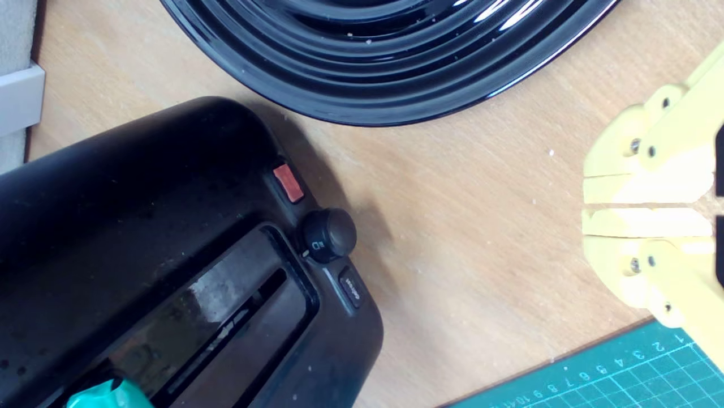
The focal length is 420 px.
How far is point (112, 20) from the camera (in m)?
0.374
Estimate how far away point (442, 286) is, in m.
0.339
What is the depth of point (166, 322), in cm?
19.8
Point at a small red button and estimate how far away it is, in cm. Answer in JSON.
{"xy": [283, 171], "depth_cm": 28.8}
